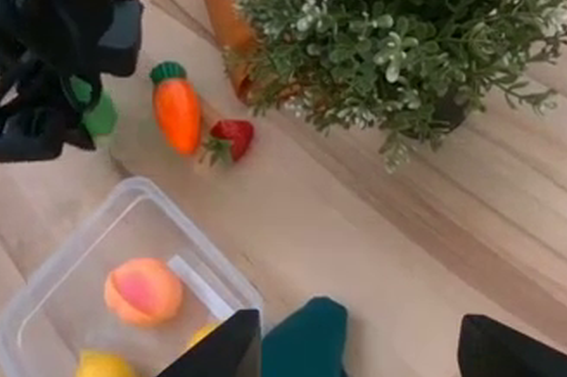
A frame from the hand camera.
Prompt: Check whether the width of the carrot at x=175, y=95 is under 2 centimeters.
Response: No

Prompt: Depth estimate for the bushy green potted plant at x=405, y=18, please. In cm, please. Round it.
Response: 25

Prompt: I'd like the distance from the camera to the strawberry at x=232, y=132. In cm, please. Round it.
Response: 46

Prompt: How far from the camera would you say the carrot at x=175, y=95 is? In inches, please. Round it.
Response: 19

